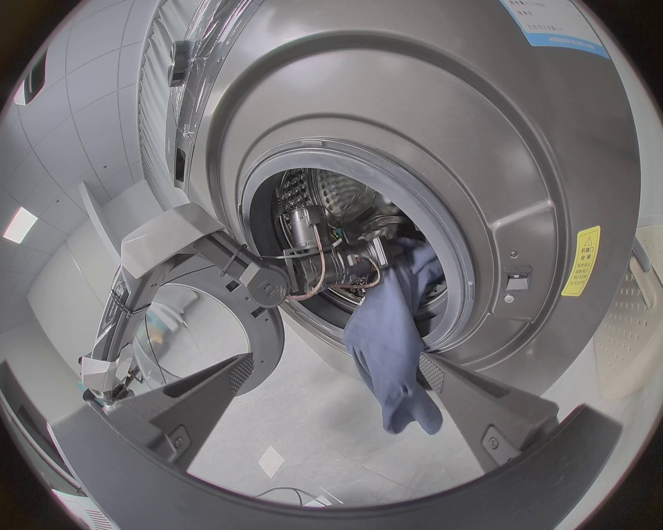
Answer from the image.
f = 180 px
> Which is nearer in depth, pixel <422, 135> or pixel <475, 289>?
Pixel <422, 135>.
> Tell me how far into the scene pixel <239, 334> sits, measured from the camera. (in centimeters)
35.1 cm.
> What is the depth value of pixel <203, 271>, in centimeters?
29.7 cm.
